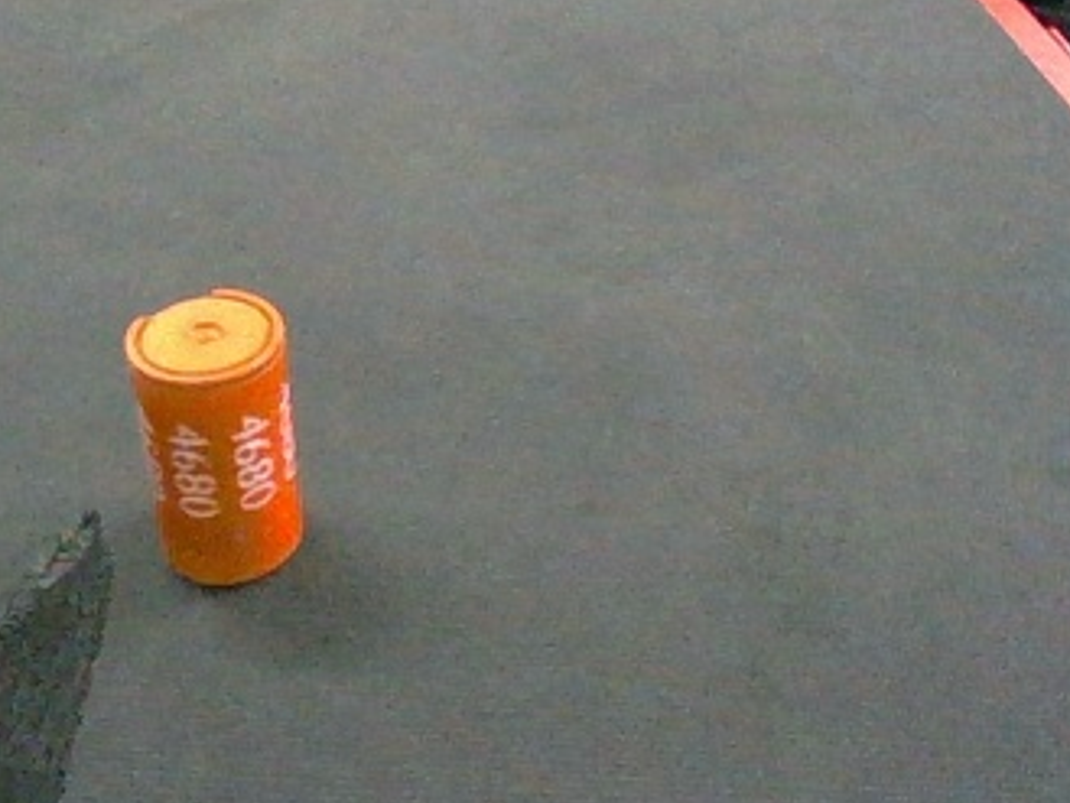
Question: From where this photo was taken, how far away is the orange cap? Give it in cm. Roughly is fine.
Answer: 37 cm.

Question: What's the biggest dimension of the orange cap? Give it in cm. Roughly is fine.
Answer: 9 cm.

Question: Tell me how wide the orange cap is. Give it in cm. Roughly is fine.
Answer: 4 cm.

